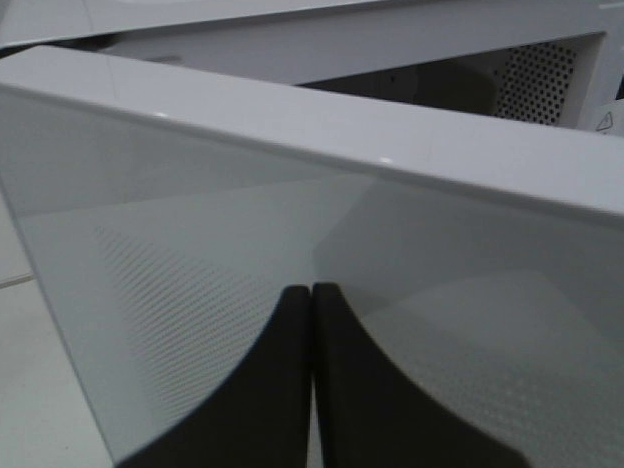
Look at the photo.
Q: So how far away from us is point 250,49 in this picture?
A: about 0.187 m
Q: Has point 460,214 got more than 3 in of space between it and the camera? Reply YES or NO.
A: YES
